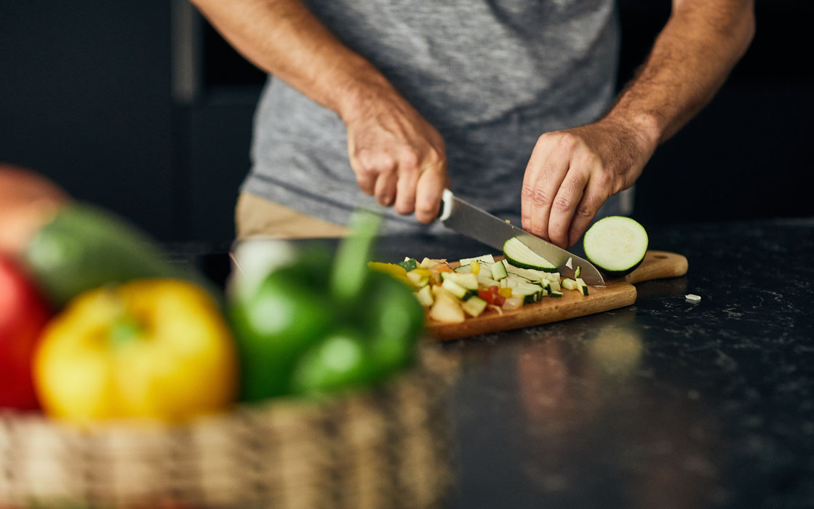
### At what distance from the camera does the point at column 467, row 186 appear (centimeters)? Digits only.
138.6

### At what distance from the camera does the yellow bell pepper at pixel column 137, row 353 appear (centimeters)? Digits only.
52.0

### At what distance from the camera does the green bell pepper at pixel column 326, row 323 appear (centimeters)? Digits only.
54.5

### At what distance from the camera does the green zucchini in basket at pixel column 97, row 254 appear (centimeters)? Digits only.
55.3

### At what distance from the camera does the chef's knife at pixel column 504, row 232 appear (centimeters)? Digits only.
109.1

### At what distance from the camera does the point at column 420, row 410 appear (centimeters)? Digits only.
54.9

